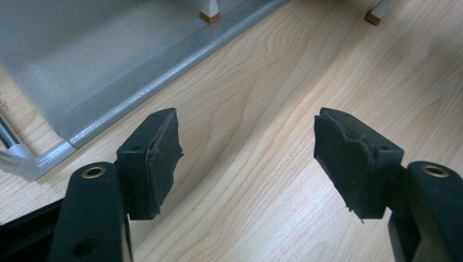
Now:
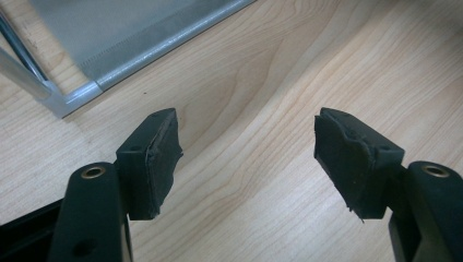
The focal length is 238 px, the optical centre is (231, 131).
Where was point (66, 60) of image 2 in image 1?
[38, 118]
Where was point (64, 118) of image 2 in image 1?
[37, 180]
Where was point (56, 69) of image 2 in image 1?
[28, 128]
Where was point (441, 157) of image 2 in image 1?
hidden
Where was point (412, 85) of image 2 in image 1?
[383, 117]
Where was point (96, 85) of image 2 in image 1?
[69, 145]
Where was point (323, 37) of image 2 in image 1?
[296, 75]
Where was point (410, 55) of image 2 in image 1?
[380, 86]
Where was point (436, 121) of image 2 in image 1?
[408, 152]
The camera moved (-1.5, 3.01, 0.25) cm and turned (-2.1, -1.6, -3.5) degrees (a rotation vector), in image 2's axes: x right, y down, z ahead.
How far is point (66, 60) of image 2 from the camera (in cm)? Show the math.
In image 1: (38, 118)
Lens distortion: small
Without the rotation = (38, 118) rotated by (2.1, 1.6, 3.5) degrees = (50, 98)
Shift in y = 98 - 60 = 38 px
Pixels from centre = 98 - 131 = -33 px
Depth = (focal length × move down - pixels from centre × move ahead) / shift = (238 × 3.01 - (-33) × 0.25) / 38 = (716.38 - (-8.25)) / 38 = 724.63 / 38 = 19.1 cm
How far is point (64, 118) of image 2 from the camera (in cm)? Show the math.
In image 1: (37, 180)
Lens distortion: small
Without the rotation = (37, 180) rotated by (2.1, 1.6, 3.5) degrees = (47, 159)
Shift in y = 159 - 118 = 41 px
Pixels from centre = 159 - 131 = 28 px
Depth = (focal length × move down - pixels from centre × move ahead) / shift = (238 × 3.01 - 28 × 0.25) / 41 = (716.38 - 7) / 41 = 709.38 / 41 = 17.3 cm
